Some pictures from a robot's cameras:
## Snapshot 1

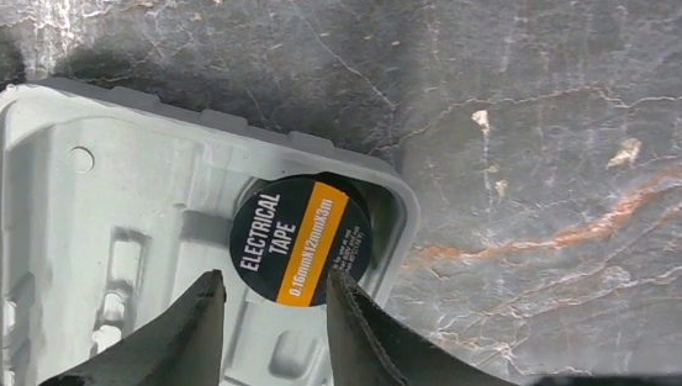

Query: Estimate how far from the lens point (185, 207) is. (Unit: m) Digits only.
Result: 0.166
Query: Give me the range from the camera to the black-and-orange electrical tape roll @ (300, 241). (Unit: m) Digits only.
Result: 0.155
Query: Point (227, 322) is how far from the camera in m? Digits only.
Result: 0.187
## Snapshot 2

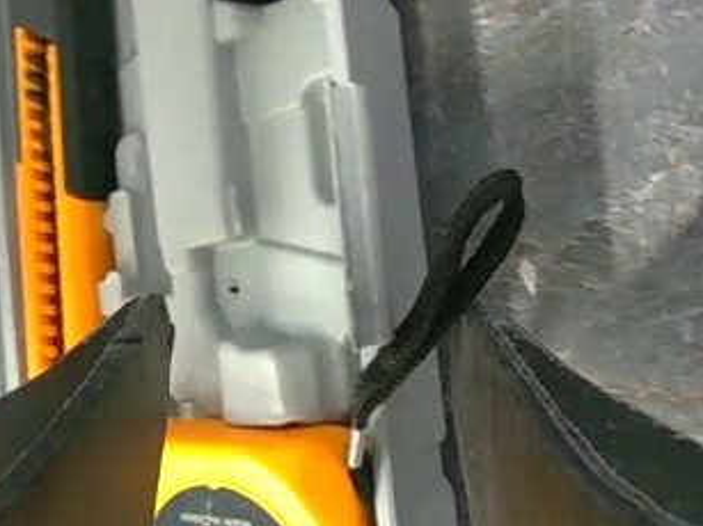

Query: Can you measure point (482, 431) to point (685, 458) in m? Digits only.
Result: 0.037
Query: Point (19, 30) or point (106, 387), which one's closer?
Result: point (106, 387)
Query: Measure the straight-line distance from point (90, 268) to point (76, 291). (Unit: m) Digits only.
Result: 0.006
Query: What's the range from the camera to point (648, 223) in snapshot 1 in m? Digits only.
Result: 0.188
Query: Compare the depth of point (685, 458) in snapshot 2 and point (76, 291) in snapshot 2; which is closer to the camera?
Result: point (685, 458) in snapshot 2
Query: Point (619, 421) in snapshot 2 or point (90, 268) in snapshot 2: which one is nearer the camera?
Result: point (619, 421) in snapshot 2
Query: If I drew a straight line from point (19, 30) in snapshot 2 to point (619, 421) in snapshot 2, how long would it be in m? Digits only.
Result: 0.199
